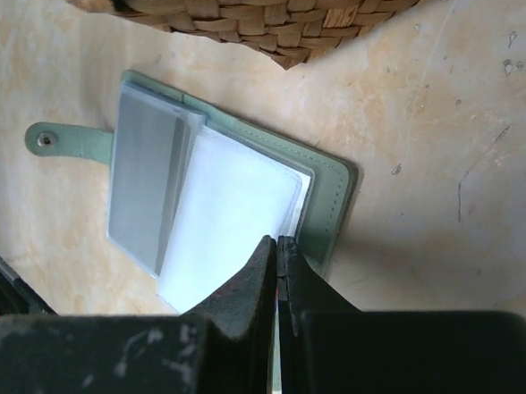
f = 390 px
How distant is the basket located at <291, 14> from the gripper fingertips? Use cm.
8

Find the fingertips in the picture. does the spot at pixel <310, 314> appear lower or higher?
lower

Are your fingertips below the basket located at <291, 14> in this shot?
yes

